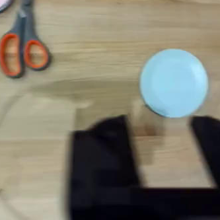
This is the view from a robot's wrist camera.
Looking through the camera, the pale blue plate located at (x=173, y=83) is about 403 millimeters away.
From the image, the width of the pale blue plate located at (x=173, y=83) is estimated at 117 millimeters.
